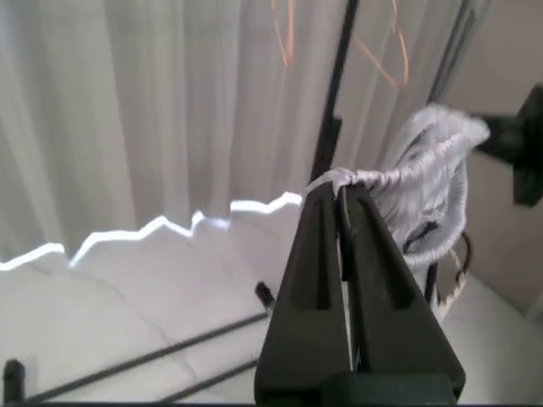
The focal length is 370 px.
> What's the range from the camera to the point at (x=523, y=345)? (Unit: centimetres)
125.8 centimetres
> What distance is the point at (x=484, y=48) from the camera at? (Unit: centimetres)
139.8 centimetres
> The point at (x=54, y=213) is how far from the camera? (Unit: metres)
1.257 metres
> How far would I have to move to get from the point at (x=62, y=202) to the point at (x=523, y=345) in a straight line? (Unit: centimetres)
168.8 centimetres
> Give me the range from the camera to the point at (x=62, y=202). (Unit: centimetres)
125.8 centimetres
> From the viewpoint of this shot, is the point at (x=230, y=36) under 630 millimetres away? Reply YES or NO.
NO
